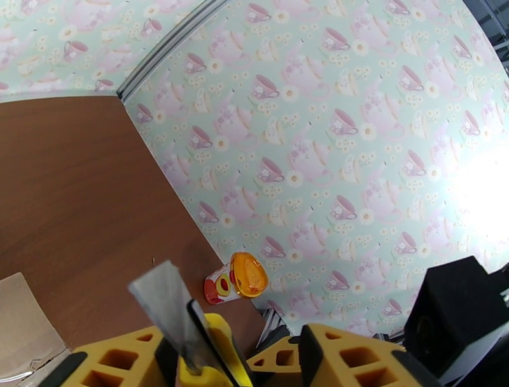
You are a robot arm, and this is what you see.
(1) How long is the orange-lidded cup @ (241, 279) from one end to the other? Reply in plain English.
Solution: Judging from the image, the orange-lidded cup @ (241, 279) is about 12.4 cm long.
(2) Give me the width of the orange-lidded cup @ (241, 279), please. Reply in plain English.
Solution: Measured across, the orange-lidded cup @ (241, 279) comes to 7.9 cm.
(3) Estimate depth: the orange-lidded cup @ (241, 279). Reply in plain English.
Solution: The distance between the lens and the orange-lidded cup @ (241, 279) is 47.3 cm.
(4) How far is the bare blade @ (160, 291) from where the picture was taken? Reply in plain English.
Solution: The distance from the camera to the bare blade @ (160, 291) is 6.1 cm.
